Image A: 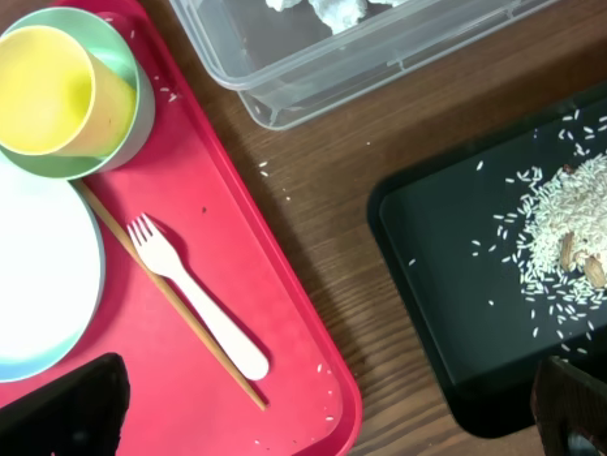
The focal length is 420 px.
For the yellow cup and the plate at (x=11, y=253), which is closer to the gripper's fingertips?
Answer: the yellow cup
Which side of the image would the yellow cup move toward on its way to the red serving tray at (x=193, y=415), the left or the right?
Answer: right
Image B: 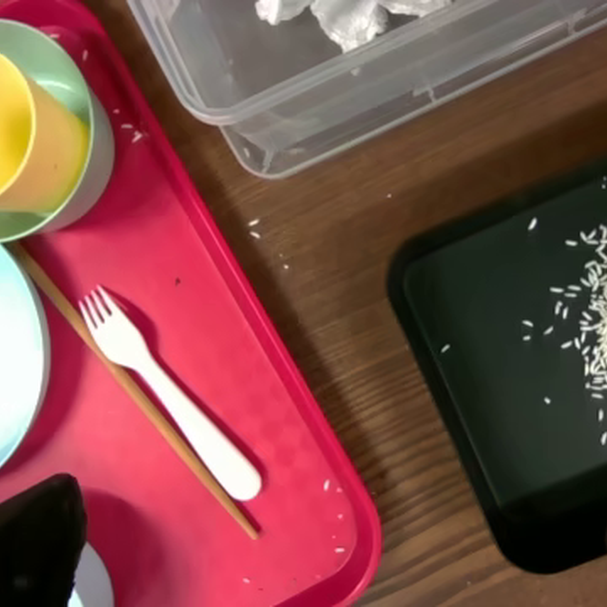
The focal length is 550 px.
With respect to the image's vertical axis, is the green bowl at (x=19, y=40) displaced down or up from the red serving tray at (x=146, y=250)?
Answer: up
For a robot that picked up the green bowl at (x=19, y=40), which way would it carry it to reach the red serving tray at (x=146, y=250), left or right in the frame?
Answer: right
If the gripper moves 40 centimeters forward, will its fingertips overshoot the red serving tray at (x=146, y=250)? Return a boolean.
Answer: true
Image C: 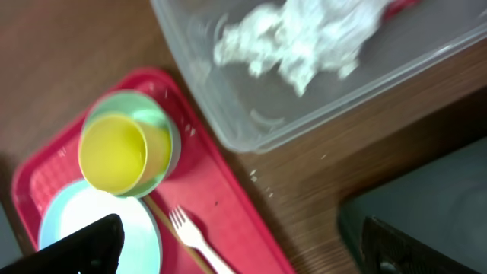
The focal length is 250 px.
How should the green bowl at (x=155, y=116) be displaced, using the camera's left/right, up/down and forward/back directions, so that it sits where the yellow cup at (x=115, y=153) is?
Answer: left 3.6 centimeters / down 3.9 centimeters / back 1.7 centimeters
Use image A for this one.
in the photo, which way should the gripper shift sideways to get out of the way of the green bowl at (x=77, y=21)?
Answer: right
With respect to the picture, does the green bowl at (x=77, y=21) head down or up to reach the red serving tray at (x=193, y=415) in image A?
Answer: down
